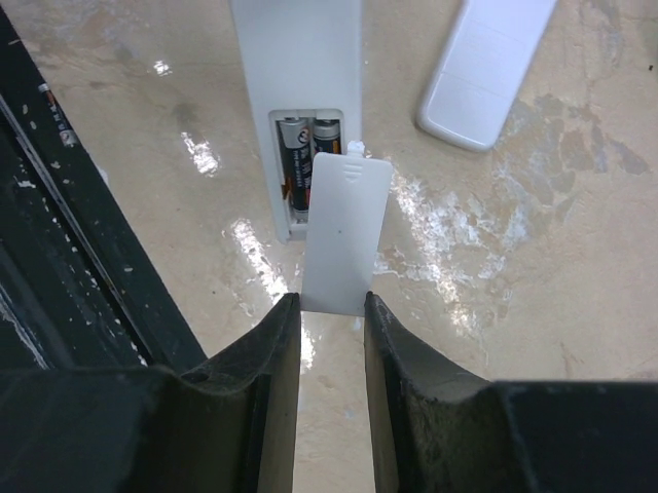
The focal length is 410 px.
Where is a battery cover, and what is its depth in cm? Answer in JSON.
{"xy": [351, 187], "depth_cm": 12.6}
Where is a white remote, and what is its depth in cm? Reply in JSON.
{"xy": [478, 76], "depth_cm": 24.9}
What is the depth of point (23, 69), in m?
0.266
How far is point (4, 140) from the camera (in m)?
0.266
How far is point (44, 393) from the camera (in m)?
0.033
